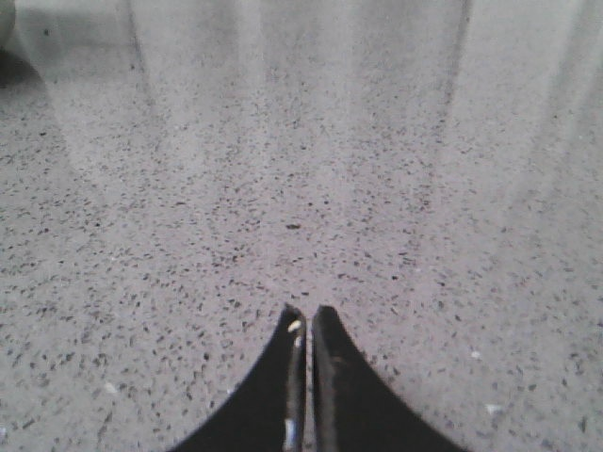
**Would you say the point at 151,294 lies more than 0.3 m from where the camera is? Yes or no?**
no

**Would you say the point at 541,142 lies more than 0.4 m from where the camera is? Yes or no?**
no

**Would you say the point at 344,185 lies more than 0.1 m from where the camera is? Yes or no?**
yes

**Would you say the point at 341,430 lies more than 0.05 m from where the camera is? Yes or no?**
yes

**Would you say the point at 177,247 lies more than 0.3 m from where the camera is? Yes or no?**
no

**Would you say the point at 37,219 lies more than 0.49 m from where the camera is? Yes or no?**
no

